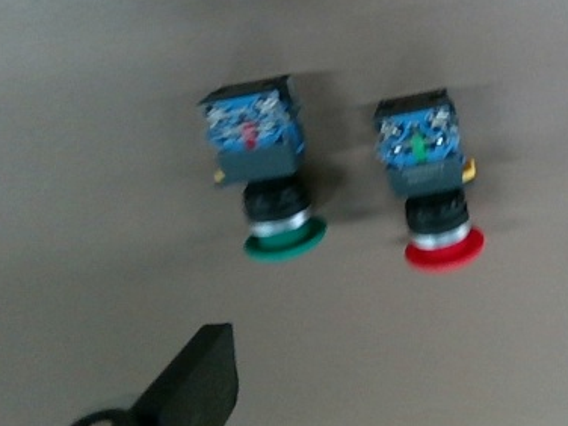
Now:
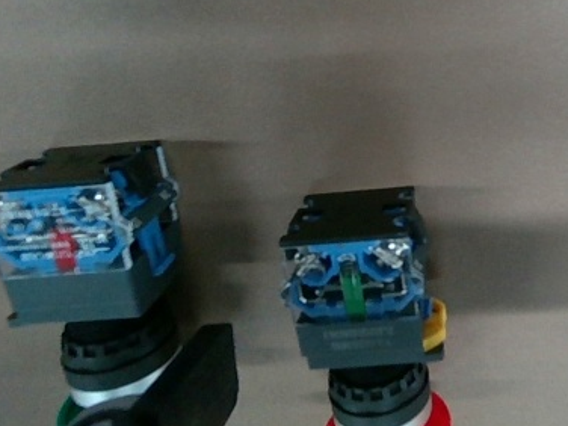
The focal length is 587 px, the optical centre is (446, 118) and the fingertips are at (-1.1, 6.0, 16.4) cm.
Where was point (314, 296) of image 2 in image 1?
[396, 150]
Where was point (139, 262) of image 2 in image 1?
[290, 141]
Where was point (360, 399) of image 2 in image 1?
[426, 214]
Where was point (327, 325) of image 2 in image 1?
[404, 168]
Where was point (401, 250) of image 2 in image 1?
[444, 116]
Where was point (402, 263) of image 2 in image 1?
[445, 124]
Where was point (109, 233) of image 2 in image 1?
[275, 122]
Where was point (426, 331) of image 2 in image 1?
[463, 170]
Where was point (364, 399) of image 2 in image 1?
[429, 214]
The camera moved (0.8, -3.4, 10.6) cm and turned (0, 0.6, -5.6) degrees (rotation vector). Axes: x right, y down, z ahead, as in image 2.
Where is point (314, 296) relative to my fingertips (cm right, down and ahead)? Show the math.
Match in image 1: (396, 150)
Lens distortion: small
Without the rotation = (396, 150) rotated by (0, -0.6, 5.6) degrees = (387, 145)
Disparity in y = 145 - 296 = -151 px
Pixels from centre = 145 - 118 = 27 px
Depth = (focal length · move down - pixels from centre · move ahead) / disparity = (587 · (-3.4) - 27 · 10.6) / (-151) = (-1995.8 - 286.2) / (-151) = -2282 / (-151) = 15.1 cm
Right of the camera = (x - centre x) · depth / focal length = (314 - 446) · 15.1 / 587 = -3.4 cm
Down from the camera = (y - centre y) · depth / focal length = (296 - 118) · 15.1 / 587 = 4.6 cm
From the fingertips = (right, down, depth) - fingertips = (-3.4, 4.6, 15.1) - (-1.1, 6.0, 16.4) = (-2.3, -1.4, -1.3) cm
Between the fingers? maybe
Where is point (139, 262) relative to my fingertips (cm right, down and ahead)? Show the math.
Match in image 1: (290, 141)
Lens distortion: small
Without the rotation = (290, 141) rotated by (0, -0.6, 5.6) degrees = (282, 125)
Disparity in x = 282 - 139 = 143 px
Pixels from centre = 282 - 446 = -164 px
Depth = (focal length · move right - pixels from centre · move ahead) / disparity = (587 · 0.8 - (-164) · 10.6) / 143 = (469.6 - (-1738.4)) / 143 = 2208 / 143 = 15.4 cm
Right of the camera = (x - centre x) · depth / focal length = (139 - 446) · 15.4 / 587 = -8.1 cm
Down from the camera = (y - centre y) · depth / focal length = (262 - 118) · 15.4 / 587 = 3.8 cm
From the fingertips = (right, down, depth) - fingertips = (-8.1, 3.8, 15.4) - (-1.1, 6.0, 16.4) = (-7.0, -2.2, -1.0) cm
Between the fingers? no
